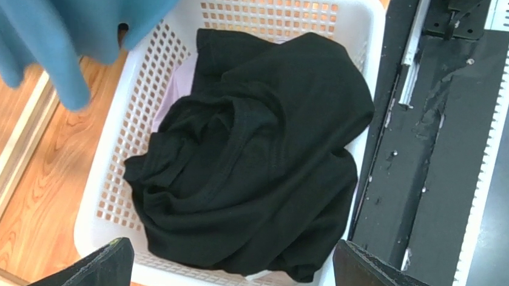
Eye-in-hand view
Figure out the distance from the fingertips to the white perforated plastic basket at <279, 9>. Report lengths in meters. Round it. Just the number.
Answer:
0.40
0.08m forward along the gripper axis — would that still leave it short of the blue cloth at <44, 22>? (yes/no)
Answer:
yes
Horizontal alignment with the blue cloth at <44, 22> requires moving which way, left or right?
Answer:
left
